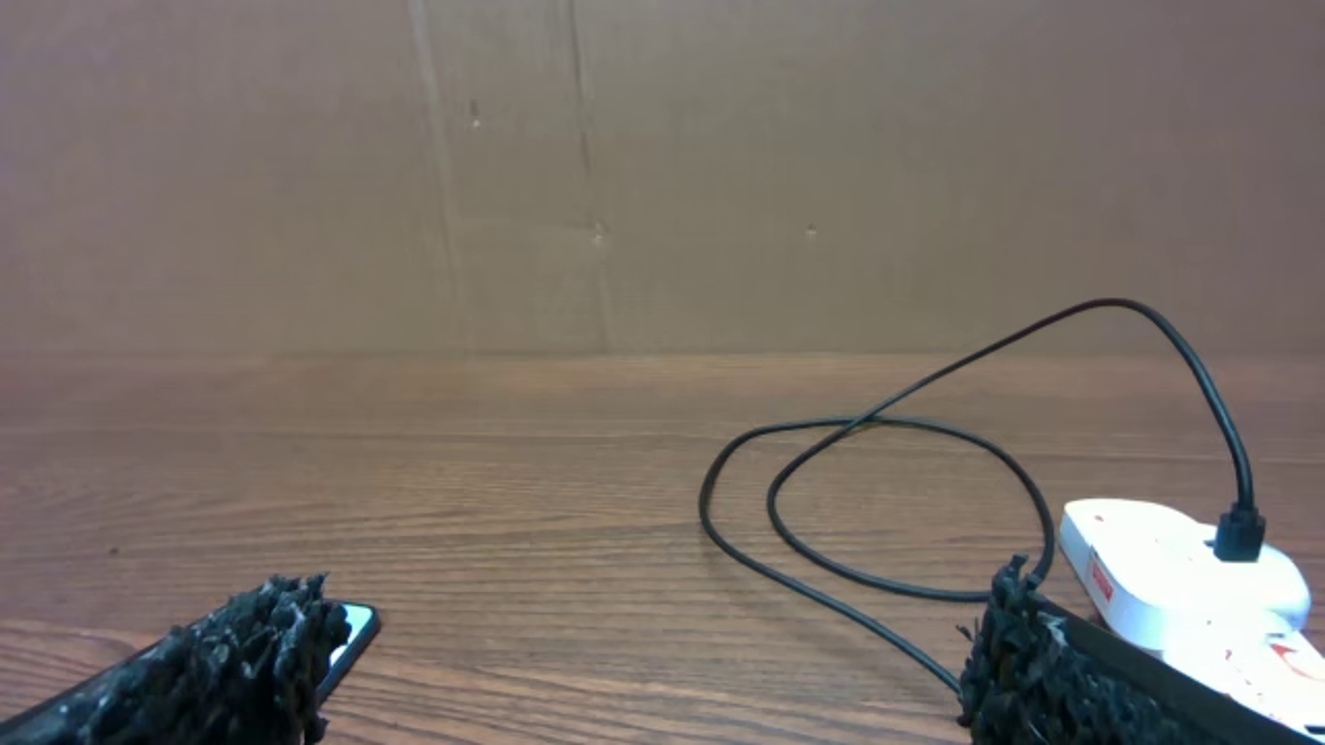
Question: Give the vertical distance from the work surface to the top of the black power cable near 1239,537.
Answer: It reaches 8.0 centimeters.

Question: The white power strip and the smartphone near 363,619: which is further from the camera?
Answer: The smartphone is deeper.

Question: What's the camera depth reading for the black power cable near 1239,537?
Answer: The black power cable near 1239,537 sits about 26.4 centimeters away.

